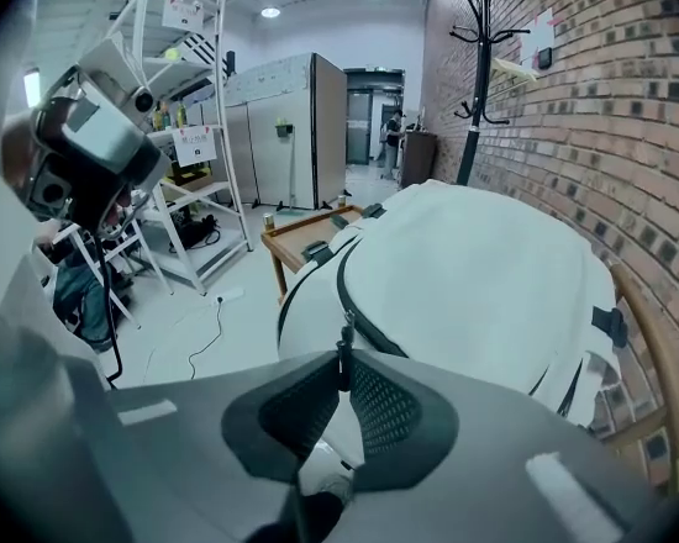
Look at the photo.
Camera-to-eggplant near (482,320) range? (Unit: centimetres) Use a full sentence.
This image doesn't seem to have an eggplant in it.

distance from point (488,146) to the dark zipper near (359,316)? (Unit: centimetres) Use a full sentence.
From point (488,146) to the dark zipper near (359,316) it is 144 cm.

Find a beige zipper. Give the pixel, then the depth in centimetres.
I don't see a beige zipper.

